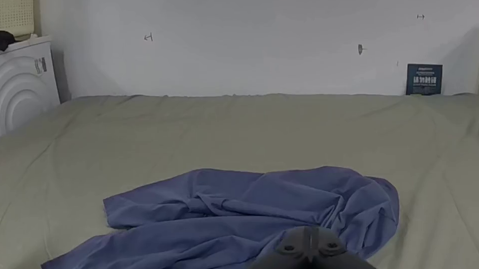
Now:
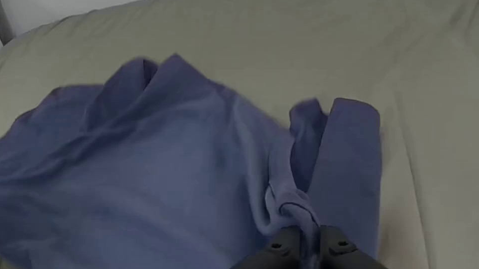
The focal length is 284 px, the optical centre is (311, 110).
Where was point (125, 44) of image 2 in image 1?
[224, 132]
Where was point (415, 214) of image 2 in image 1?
[465, 228]
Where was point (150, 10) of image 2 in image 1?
[231, 108]
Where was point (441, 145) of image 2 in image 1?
[472, 197]
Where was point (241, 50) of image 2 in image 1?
[332, 147]
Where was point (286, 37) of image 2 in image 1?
[360, 141]
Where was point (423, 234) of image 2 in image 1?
[472, 237]
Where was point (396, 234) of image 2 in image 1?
[458, 238]
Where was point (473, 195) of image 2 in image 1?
out of view
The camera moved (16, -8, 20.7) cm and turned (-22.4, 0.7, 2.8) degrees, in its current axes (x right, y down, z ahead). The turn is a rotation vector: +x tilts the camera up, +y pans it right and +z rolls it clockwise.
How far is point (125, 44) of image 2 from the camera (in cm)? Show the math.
Same point in image 1: (224, 132)
Lens distortion: too large to triangulate
Depth ≈ 54.3 cm
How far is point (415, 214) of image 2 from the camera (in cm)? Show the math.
Same point in image 1: (465, 228)
Lens distortion: too large to triangulate
Depth ≈ 23.9 cm
